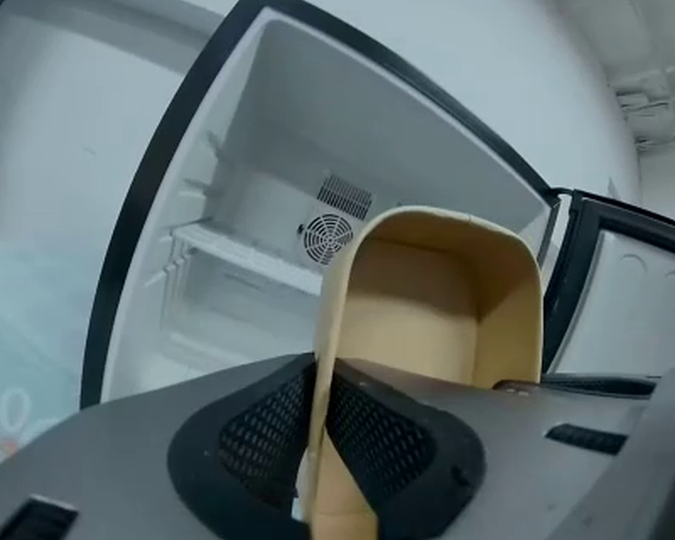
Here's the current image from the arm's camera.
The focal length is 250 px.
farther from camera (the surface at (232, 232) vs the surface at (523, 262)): The surface at (232, 232)
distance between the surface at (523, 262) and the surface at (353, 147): 264 mm
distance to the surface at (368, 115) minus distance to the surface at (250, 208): -127 mm
